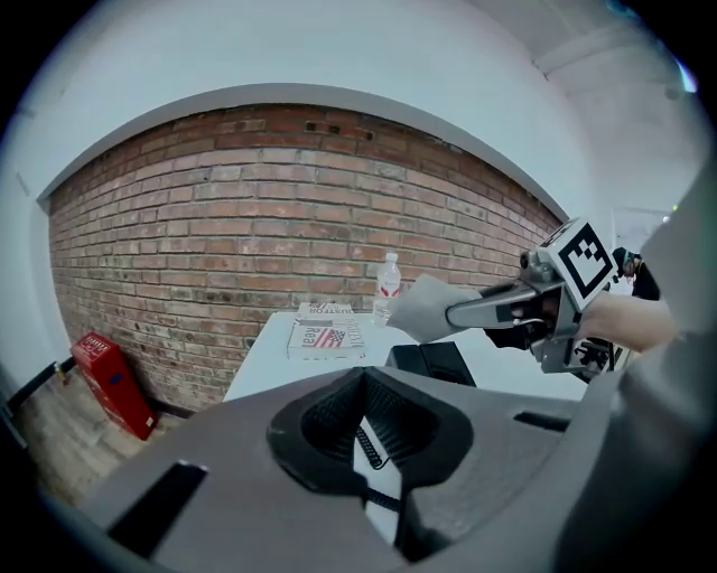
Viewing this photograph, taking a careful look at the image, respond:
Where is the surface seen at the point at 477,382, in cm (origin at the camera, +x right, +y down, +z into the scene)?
(25.5, 21.0, 29.4)

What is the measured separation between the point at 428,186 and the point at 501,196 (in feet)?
1.483

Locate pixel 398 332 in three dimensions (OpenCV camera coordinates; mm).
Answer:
(116, 144, 497)

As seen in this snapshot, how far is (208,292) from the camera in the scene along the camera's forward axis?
0.477 meters

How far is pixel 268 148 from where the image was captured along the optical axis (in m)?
0.412

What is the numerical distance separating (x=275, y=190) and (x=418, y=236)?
1.679 feet

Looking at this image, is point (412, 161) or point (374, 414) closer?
point (374, 414)

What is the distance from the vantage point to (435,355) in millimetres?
241

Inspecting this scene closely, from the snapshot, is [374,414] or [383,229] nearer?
[374,414]

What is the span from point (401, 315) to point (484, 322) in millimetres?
102

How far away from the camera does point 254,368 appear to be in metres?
0.283

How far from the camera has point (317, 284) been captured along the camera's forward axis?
21.87 inches

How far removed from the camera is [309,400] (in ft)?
0.210

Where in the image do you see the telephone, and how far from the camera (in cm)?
[431,360], 23.3 cm

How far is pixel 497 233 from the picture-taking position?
0.674 metres

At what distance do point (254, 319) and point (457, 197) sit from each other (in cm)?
90.5

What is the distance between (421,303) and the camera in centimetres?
20.9

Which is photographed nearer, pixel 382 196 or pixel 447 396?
pixel 447 396
